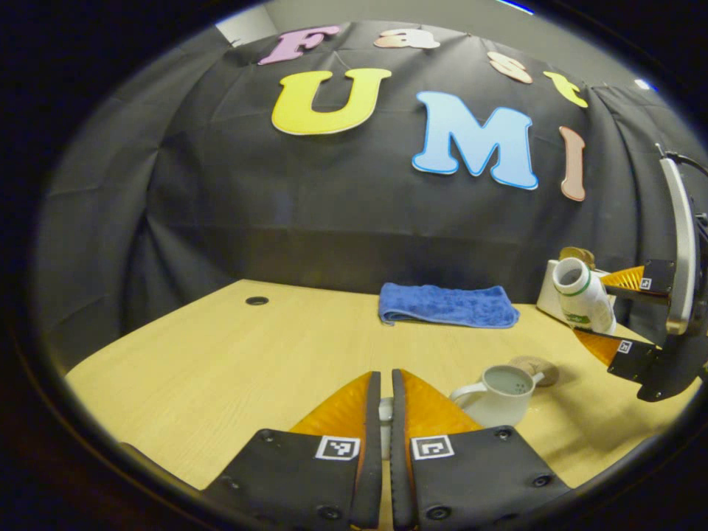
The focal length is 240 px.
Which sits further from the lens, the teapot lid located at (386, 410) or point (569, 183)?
Point (569, 183)
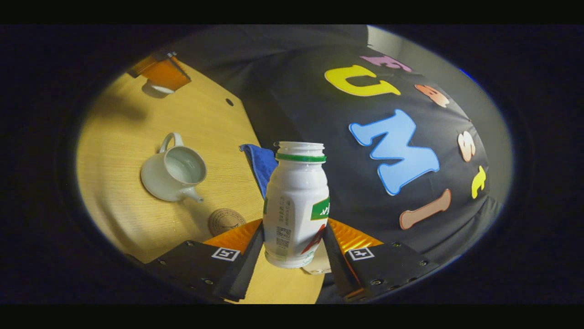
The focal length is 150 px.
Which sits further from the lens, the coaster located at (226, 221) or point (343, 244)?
The coaster located at (226, 221)
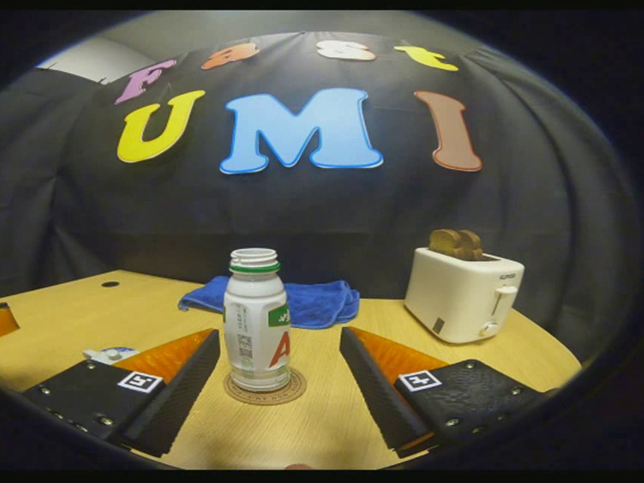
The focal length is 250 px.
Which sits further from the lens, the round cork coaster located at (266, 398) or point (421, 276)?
Point (421, 276)
